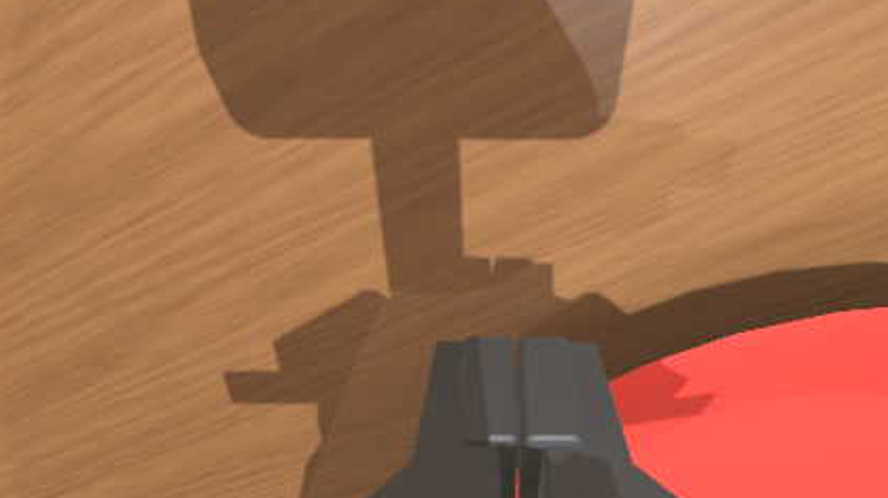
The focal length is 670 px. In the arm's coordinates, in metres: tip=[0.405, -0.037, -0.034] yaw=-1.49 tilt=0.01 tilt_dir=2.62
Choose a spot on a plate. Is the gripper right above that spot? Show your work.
Plate: at (846, 488)
Spot straight below the gripper: (509, 236)
Gap right in the picture ≈ 0.099 m
Gap up in the picture ≈ -0.080 m
Picture right, in the arm's axes = (cos(yaw), sin(yaw)) = (cos(-1.49), sin(-1.49)) = (0.081, -0.997)
Picture up, in the arm's axes = (-sin(yaw), cos(yaw)) = (0.997, 0.081)
Move = gap right × picture right + gap up × picture up = 0.099 × (0.081, -0.997) + (-0.080) × (0.997, 0.081) = (-0.072, -0.105) m
Goal = tip + move = (0.405, -0.037) + (-0.072, -0.105) = (0.333, -0.142) m
Distance to move = √((-0.072)² + (-0.105)²) = 0.127 m
Lined up (within 0.02 m)? 0.127 ≥ 0.02, so no
